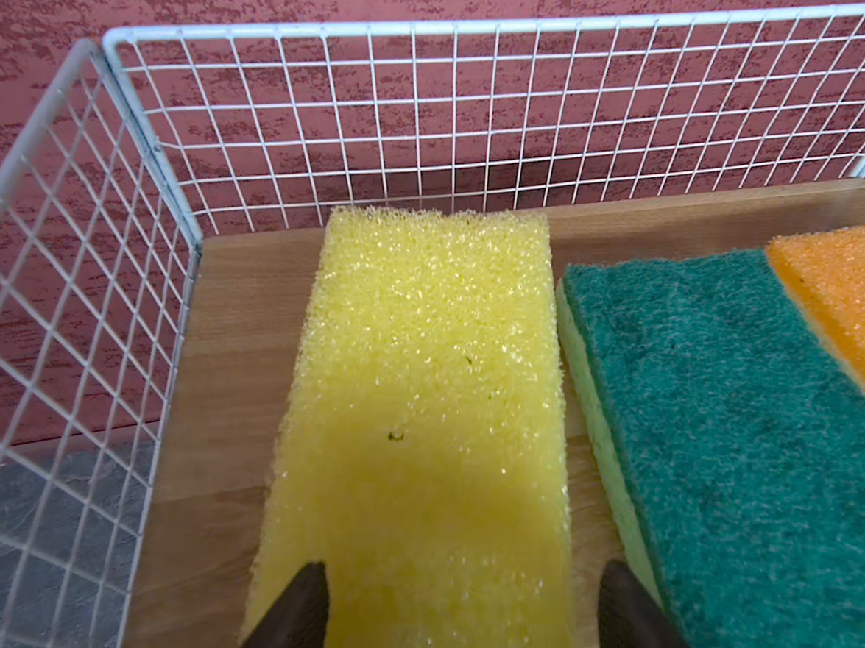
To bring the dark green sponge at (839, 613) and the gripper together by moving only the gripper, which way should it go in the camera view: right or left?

right

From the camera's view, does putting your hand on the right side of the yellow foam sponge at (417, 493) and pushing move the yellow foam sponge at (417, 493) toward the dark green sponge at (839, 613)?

no

